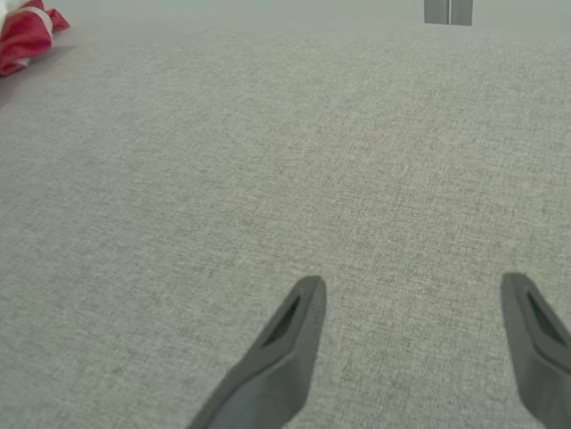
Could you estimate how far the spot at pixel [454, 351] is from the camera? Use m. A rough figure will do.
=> 0.13 meters
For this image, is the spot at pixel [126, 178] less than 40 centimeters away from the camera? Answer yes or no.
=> Yes
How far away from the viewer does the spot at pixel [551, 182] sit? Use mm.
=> 173 millimeters
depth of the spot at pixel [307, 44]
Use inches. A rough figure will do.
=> 13 inches
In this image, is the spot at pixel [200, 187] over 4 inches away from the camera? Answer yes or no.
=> Yes
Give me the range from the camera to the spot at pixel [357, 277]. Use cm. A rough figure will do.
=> 16 centimeters
